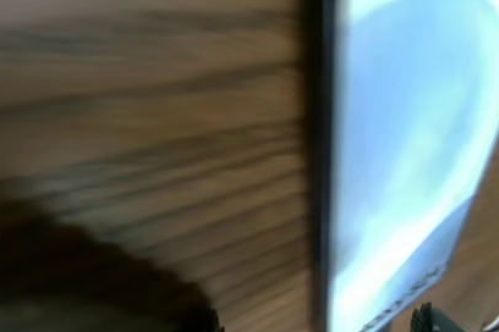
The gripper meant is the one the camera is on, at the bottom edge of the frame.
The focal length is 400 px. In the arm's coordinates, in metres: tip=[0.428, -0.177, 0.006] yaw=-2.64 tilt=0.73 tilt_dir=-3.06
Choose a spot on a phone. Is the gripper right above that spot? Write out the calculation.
Phone: pixel (431, 28)
Spot straight below the gripper: (265, 287)
Error right in the image ≈ 0.037 m
Error up in the image ≈ 0.062 m
Image right, in the arm's axes = (cos(yaw), sin(yaw)) = (cos(-2.64), sin(-2.64)) = (-0.877, -0.481)
Image up, in the arm's axes = (-sin(yaw), cos(yaw)) = (0.481, -0.877)
Move = error right · image right + error up · image up = 0.037 · (-0.877, -0.481) + 0.062 · (0.481, -0.877) = (-0.003, -0.072) m
Target = tip + move = (0.428, -0.177) + (-0.003, -0.072) = (0.425, -0.249) m
Length of the move = √((-0.003)² + (-0.072)²) = 0.072 m
Lined up (within 0.02 m)? 0.072 ≥ 0.02, so no
